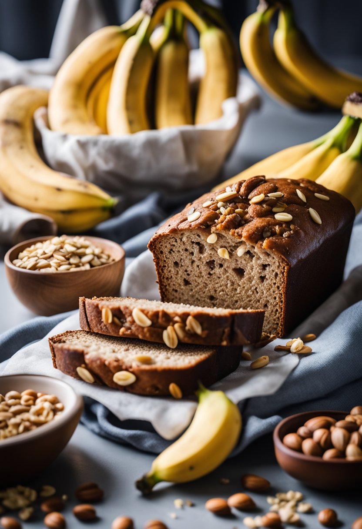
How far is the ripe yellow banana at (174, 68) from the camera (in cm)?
117.0
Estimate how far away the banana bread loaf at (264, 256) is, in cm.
83.3
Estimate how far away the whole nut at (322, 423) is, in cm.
69.8
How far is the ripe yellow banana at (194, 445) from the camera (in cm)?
68.2
